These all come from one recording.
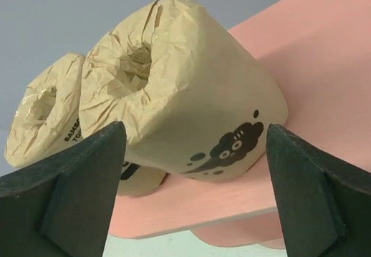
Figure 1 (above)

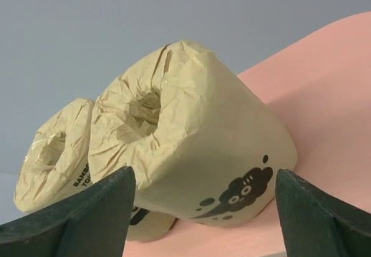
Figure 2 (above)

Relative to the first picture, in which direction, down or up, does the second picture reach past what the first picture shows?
up
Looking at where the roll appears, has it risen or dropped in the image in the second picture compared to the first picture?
dropped
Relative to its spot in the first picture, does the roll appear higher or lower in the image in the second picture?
lower
